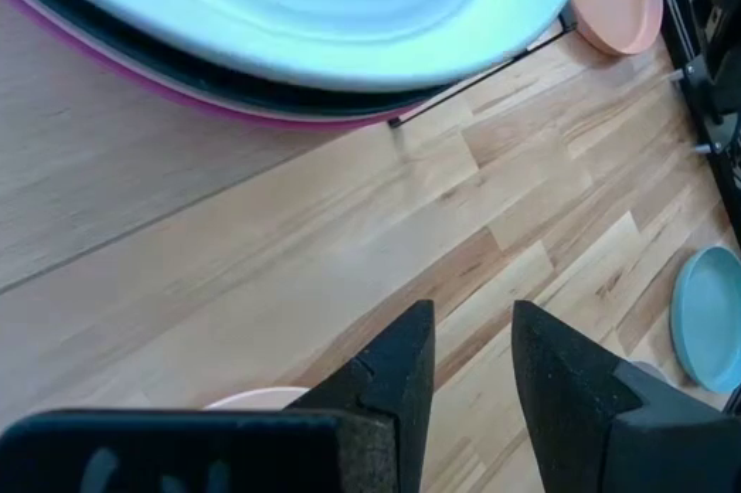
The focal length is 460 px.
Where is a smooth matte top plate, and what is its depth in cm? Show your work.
Location: (713, 306)
Opposite edges: (714, 247), (714, 390)
Size in pixels = 390 - 247 = 143 px
True size ~ 18.4 cm
Depth = focal length * true size / size in pixels = 460 * 18.4 / 143 = 59.2 cm
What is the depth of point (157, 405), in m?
0.266
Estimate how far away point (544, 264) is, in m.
0.447
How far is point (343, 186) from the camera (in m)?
0.339
